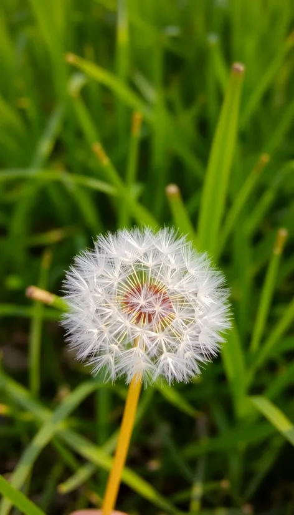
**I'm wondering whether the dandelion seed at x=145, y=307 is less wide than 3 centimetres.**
no

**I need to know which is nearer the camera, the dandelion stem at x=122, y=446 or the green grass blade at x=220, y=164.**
dandelion stem

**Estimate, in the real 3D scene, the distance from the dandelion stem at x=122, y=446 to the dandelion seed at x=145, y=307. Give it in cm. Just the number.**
3.3

